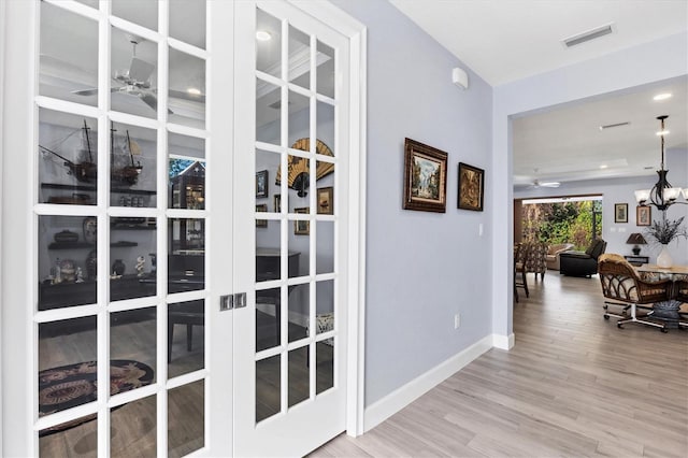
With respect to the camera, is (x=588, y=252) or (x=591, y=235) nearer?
(x=588, y=252)

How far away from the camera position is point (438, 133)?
2750mm

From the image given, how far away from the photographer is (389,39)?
2.28m

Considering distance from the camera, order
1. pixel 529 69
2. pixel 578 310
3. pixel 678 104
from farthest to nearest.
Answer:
pixel 578 310 → pixel 678 104 → pixel 529 69

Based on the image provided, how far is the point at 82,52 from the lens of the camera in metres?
1.16

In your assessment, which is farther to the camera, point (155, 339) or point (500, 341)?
point (500, 341)

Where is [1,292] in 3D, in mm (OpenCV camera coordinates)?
(-1008, 188, 1021)

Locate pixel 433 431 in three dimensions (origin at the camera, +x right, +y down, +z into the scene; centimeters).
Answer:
(55, 123, 211)

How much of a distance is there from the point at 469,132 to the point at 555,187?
31.0 feet

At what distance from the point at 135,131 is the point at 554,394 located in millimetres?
3116

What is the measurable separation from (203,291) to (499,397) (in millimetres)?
2262

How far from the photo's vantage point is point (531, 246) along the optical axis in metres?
7.19

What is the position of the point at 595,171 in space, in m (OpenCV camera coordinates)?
(6.36, -1.46, 8.79)

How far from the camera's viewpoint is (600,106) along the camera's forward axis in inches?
168

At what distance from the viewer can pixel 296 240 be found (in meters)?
1.81

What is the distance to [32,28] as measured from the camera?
1081mm

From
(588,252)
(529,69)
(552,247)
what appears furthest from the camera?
(552,247)

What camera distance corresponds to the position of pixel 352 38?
204 centimetres

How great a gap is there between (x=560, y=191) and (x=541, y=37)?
31.6 feet

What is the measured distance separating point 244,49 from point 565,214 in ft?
43.4

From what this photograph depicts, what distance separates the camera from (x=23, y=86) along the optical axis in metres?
1.06

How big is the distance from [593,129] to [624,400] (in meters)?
4.23

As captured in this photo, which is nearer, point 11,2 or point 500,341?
point 11,2
